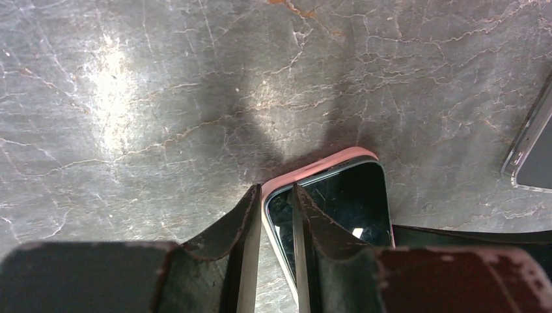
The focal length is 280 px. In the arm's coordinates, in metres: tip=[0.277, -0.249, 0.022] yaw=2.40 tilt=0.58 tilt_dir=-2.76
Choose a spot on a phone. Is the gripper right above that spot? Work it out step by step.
Phone: pixel (342, 180)
Going straight down, the gripper lands at: (274, 188)
Error right in the image ≈ 0.037 m
Error up in the image ≈ 0.003 m
Image right, in the arm's axes = (cos(yaw), sin(yaw)) = (cos(2.40), sin(2.40)) = (-0.737, 0.675)
Image up, in the arm's axes = (-sin(yaw), cos(yaw)) = (-0.675, -0.737)
Move = error right · image right + error up · image up = 0.037 · (-0.737, 0.675) + 0.003 · (-0.675, -0.737) = (-0.029, 0.023) m
Target = tip + move = (0.277, -0.249) + (-0.029, 0.023) = (0.248, -0.226) m
Length of the move = √((-0.029)² + 0.023²) = 0.037 m
Lined up (within 0.02 m)? 0.037 ≥ 0.02, so no
